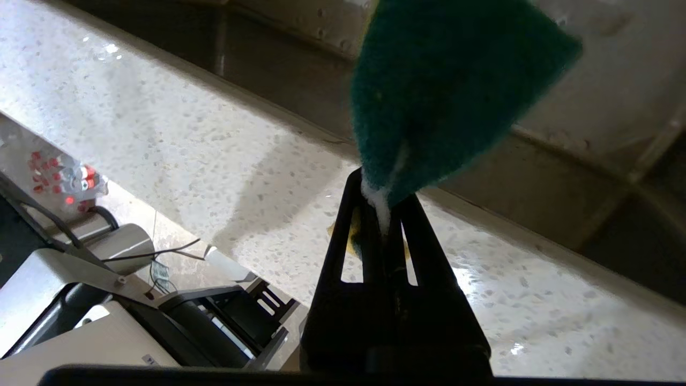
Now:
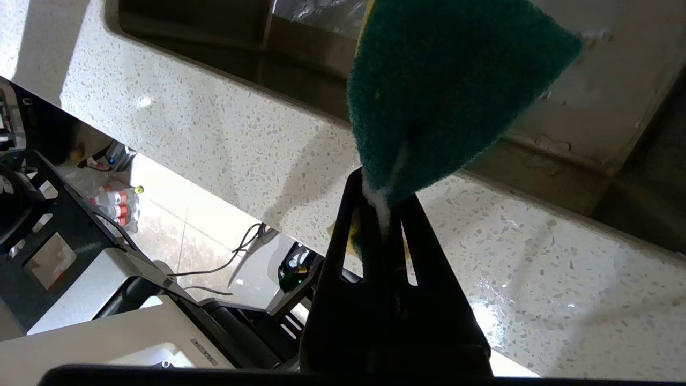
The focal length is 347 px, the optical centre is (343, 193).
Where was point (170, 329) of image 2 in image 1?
[119, 345]
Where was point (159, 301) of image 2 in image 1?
[106, 311]
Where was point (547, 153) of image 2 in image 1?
[560, 151]
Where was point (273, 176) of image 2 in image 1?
[222, 193]
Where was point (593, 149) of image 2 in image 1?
[614, 149]
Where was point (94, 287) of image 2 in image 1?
[25, 295]
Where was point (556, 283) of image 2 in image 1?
[584, 365]
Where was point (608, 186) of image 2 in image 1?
[626, 193]
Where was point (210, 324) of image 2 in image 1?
[168, 330]
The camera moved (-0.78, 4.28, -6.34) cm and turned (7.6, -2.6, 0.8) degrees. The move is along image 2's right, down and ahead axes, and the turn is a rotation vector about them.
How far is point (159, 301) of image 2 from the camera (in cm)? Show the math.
In image 1: (106, 311)
Lens distortion: small
Without the rotation = (106, 311) rotated by (-7.6, 2.6, -0.8) degrees = (118, 364)
Parallax in y = 364 - 301 = 63 px
Pixels from centre = 364 - 193 = 171 px
Depth = (focal length * move down - pixels from centre * move ahead) / parallax = (347 * 4.28 - 171 * (-6.34)) / 63 = (1485.16 - (-1084.14)) / 63 = 2569.3 / 63 = 40.8 cm
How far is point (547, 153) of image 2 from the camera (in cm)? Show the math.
In image 1: (560, 151)
Lens distortion: small
Without the rotation = (560, 151) rotated by (-7.6, 2.6, -0.8) degrees = (580, 193)
Parallax in y = 193 - 153 = 40 px
Pixels from centre = 193 - 193 = 0 px
Depth = (focal length * move down - pixels from centre * move ahead) / parallax = (347 * 4.28 - 0 * (-6.34)) / 40 = (1485.16 - 0) / 40 = 1485.16 / 40 = 37.1 cm
